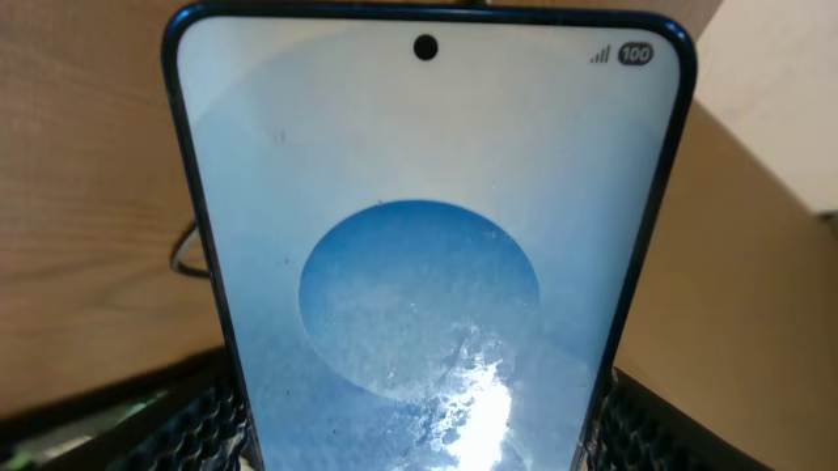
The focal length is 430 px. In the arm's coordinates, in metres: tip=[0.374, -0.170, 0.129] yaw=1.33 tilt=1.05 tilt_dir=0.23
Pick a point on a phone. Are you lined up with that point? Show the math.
Phone: at (428, 145)
Spot straight below the gripper: (418, 386)
Error right in the image ≈ 0.026 m
Error up in the image ≈ 0.040 m
Image right, in the arm's axes = (cos(yaw), sin(yaw)) = (cos(1.33), sin(1.33)) = (0.238, 0.971)
Image up, in the arm's axes = (-sin(yaw), cos(yaw)) = (-0.971, 0.238)
Move = error right × image right + error up × image up = 0.026 × (0.238, 0.971) + 0.040 × (-0.971, 0.238) = (-0.033, 0.035) m
New position = tip + move = (0.374, -0.170) + (-0.033, 0.035) = (0.341, -0.135) m
Distance to move = √((-0.033)² + 0.035²) = 0.048 m
Lined up (within 0.02 m)? 0.048 ≥ 0.02, so no
